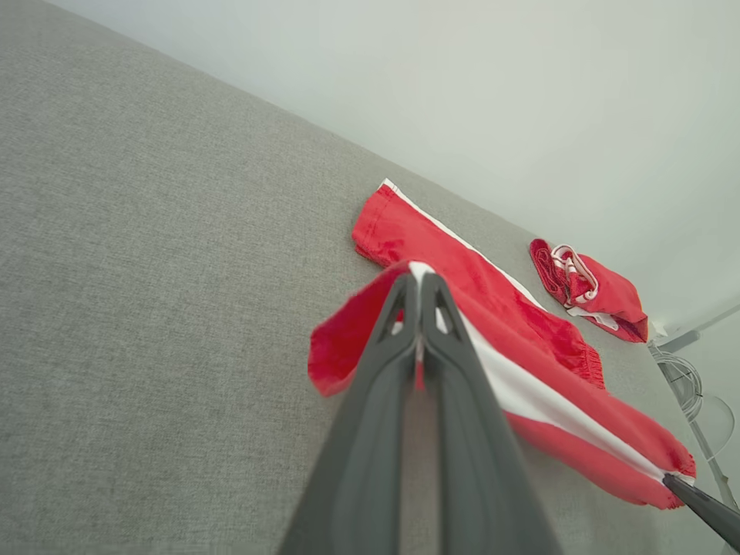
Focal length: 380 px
> What's your best estimate of how long the garment @ 596,294 is? Tell me briefly.
Around 7.6 inches long.
